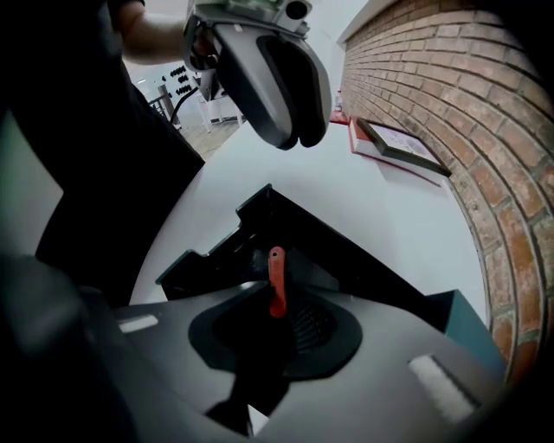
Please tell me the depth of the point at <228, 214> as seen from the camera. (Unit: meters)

The point at <228, 214> appears at a camera distance of 0.172 m.

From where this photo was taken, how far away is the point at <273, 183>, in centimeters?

The camera is separated from the point at <273, 183> by 19.7 cm.

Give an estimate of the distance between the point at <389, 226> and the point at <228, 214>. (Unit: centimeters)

As the crow flies, the point at <389, 226> to the point at <228, 214> is 22.7 cm.

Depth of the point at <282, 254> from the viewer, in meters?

From where the picture was taken, the point at <282, 254> is about 0.128 m away.

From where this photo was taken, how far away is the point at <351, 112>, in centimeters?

In camera coordinates, the point at <351, 112> has a depth of 104.5 cm.

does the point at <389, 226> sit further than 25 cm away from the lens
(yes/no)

no

